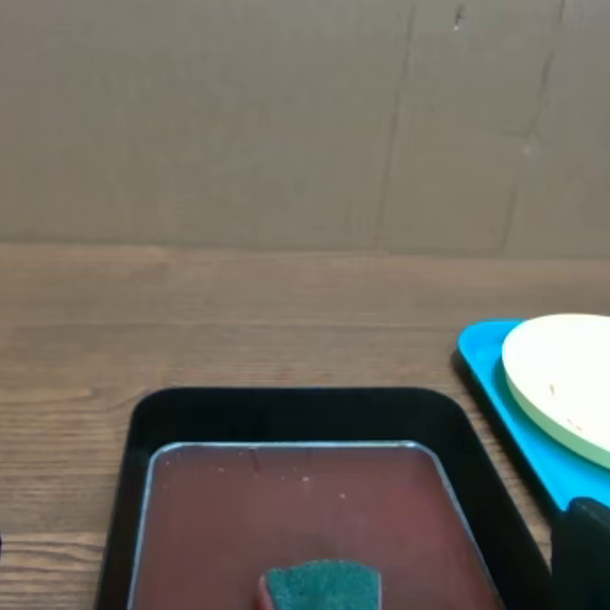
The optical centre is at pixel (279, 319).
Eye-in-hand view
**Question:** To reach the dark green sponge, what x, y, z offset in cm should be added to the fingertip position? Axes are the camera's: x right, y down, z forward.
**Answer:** (2.0, 8.0, 14.2)

